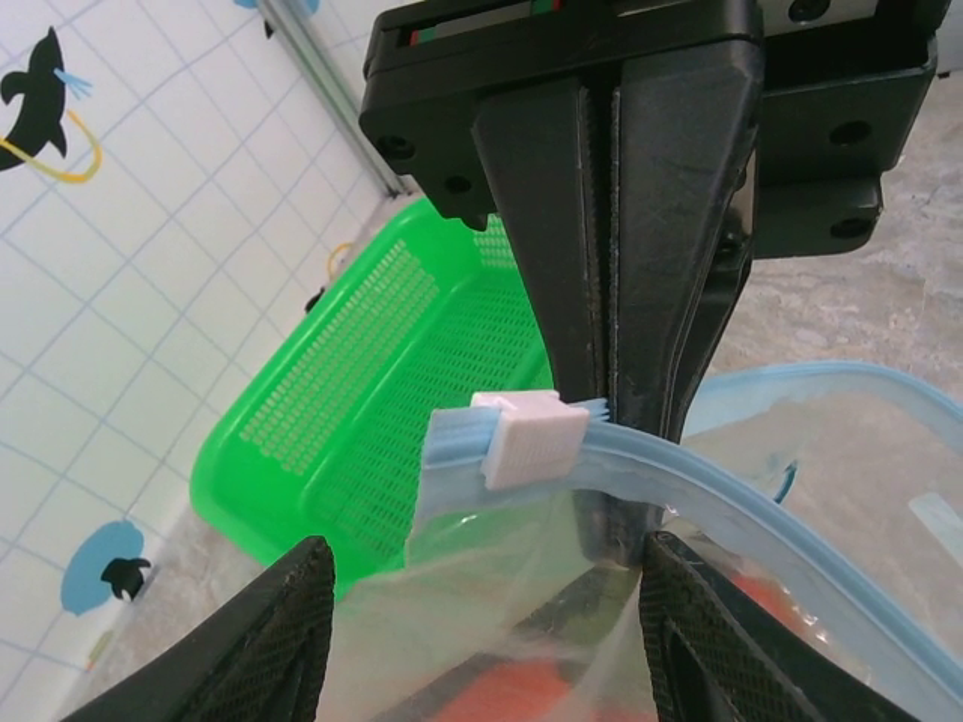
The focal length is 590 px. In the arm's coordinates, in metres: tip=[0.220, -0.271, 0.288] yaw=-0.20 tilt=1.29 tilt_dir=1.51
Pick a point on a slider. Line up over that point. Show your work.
Slider: at (530, 439)
Going straight down, the gripper lands at: (488, 566)
Gap right in the image ~ 0.016 m
Gap up in the image ~ 0.008 m
Image right, in the arm's axes = (cos(yaw), sin(yaw)) = (cos(-0.20), sin(-0.20)) = (0.980, -0.199)
Image up, in the arm's axes = (-sin(yaw), cos(yaw)) = (0.199, 0.980)
Move = gap right * image right + gap up * image up = 0.016 * (0.980, -0.199) + 0.008 * (0.199, 0.980) = (0.017, 0.005) m
Goal = tip + move = (0.220, -0.271) + (0.017, 0.005) = (0.237, -0.266) m
Length of the move = sqrt(0.017**2 + 0.005**2) = 0.018 m
Lined up before moving (within 0.02 m)? 0.018 < 0.02, so yes
